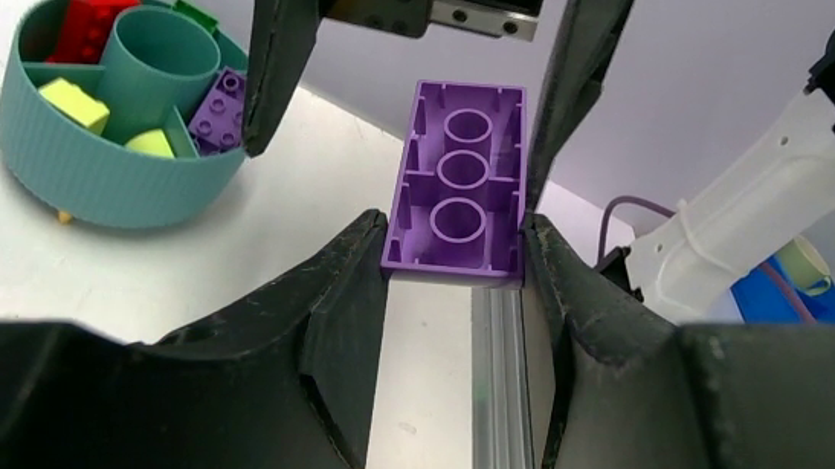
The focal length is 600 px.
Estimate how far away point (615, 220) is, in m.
0.830
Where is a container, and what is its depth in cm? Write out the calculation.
Position in the image: (107, 191)
Endpoints: (113, 228), (133, 8)
Apparent size = √((133 − 113)² + (228 − 8)²) = 221 px
Actual size ≈ 13.8 cm
Distance = focal length × actual size ÷ apparent size = 600 × 13.8 ÷ 221 = 37.5 cm
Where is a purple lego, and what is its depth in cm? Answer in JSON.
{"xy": [460, 179], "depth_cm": 16.0}
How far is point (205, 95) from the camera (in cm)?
38.6
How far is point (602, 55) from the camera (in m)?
0.192
